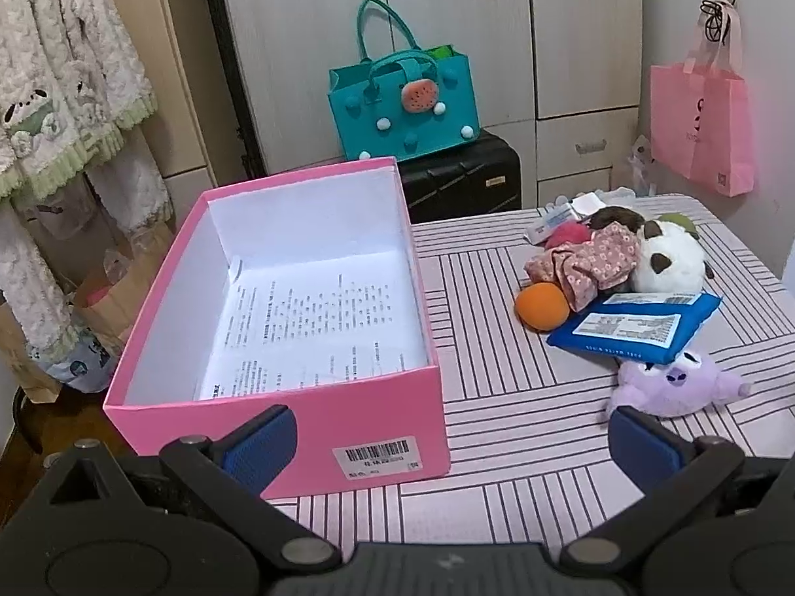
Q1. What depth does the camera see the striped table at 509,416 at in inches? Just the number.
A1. 13.8

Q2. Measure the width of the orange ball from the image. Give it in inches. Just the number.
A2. 1.7

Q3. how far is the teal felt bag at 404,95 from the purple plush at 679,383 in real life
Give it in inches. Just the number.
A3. 30.8

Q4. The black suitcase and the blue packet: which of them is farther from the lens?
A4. black suitcase

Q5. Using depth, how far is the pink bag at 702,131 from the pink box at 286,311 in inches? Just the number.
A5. 38.2

